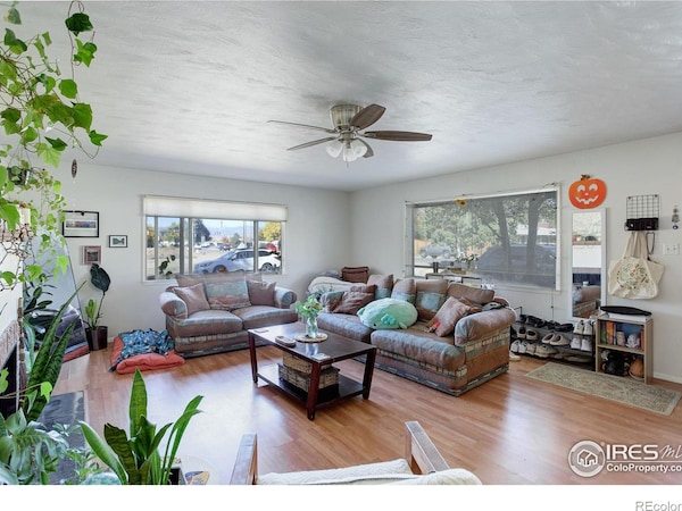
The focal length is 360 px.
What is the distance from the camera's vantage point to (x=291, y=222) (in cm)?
654

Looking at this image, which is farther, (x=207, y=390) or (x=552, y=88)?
(x=207, y=390)

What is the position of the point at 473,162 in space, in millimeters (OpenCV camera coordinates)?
(1716, -1199, 4675)

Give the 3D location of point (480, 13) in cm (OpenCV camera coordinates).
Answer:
(63, -110, 164)

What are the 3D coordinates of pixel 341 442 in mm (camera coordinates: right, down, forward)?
(4, 1262, 2443)

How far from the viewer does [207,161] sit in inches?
180

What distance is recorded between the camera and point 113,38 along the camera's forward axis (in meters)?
1.85

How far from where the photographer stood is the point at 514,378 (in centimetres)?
357

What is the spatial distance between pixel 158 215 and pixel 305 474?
15.5ft

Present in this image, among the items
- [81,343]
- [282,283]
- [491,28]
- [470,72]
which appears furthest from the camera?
[282,283]

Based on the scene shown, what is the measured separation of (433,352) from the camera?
324 centimetres

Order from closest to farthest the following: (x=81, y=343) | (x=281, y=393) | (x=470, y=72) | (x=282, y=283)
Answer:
(x=470, y=72), (x=281, y=393), (x=81, y=343), (x=282, y=283)

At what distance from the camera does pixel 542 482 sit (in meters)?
2.02

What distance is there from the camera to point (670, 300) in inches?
137

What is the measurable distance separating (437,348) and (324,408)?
1.12 meters

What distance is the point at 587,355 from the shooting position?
3.88 meters

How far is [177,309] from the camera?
4.28 m

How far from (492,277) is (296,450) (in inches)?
147

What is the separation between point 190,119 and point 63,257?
2.36 meters

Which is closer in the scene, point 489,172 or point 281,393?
point 281,393

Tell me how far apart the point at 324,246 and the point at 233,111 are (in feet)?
14.1

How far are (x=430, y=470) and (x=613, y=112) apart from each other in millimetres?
3099
